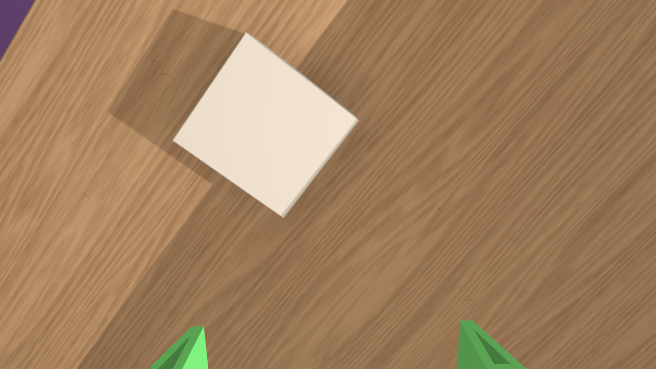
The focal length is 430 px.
What's nearer the fingertips, point (251, 211) or the box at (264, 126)? Answer in a sentence.
Answer:
Between the box and point (251, 211), the end-of-arm tool is nearest to the box.
gripper has to go right for point (491, 318)? Write 1 for yes and 0 for no.
Answer:
1
how far left or right do the fingers have to go to be in line with point (249, 334)
Give it in cm. Answer in a sentence.
Answer:
The left/right gap between the gripper fingers and point (249, 334) measures 7 centimetres left.
What is the depth gap between the gripper fingertips and point (249, 334), along the approach direction only? Give it in cm. Answer in a sentence.
Answer:
Only counting the approach direction, point (249, 334) is forward of the fingertip plane by 25 centimetres.
How far forward of the tool tip is point (491, 318), along the tool axis? Give it in cm. Answer in a sentence.
Answer:
Point (491, 318) lies ahead of the gripper tips, along the gripper axis, by 25 centimetres.
